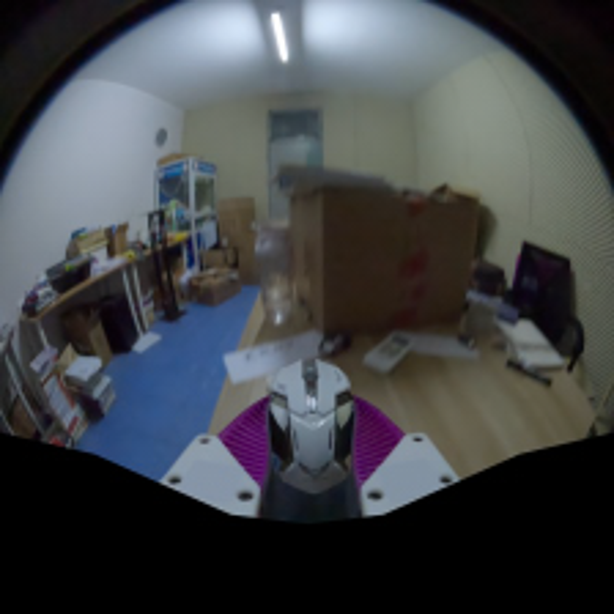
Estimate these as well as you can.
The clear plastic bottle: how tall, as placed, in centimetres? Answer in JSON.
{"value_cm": 22.0}
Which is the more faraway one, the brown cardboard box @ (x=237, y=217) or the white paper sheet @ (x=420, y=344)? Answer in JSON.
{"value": "brown cardboard box"}
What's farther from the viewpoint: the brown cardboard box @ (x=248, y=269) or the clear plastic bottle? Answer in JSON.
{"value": "brown cardboard box"}
